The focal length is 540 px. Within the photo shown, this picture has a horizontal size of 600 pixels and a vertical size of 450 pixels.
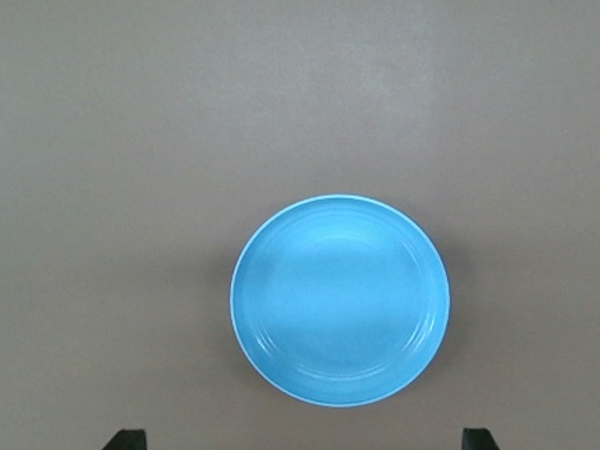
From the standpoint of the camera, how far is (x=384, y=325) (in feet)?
1.635

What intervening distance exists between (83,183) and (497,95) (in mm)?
386

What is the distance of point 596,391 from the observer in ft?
1.625

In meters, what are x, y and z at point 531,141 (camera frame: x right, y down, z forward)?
(0.210, -0.076, 0.470)

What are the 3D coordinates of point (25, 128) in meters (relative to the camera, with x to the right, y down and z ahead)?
(-0.249, -0.087, 0.505)

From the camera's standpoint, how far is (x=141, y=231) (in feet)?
1.671

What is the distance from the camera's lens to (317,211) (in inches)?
19.03

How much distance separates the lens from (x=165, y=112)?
493mm

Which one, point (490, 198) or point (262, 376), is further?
point (262, 376)

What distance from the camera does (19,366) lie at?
0.537m

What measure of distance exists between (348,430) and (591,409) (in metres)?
0.240

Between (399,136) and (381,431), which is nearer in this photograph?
(399,136)

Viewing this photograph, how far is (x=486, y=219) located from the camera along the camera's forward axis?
0.483 metres

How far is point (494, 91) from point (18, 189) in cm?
44.5

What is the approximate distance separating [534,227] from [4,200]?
0.494 metres

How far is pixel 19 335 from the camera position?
0.533m

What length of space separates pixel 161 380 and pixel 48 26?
0.341m

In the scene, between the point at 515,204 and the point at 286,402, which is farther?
the point at 286,402

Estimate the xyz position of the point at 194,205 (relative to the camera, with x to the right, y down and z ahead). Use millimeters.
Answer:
(-96, -17, 502)

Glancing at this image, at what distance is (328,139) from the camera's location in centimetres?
48.5

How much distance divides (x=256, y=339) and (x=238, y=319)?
2.7 cm
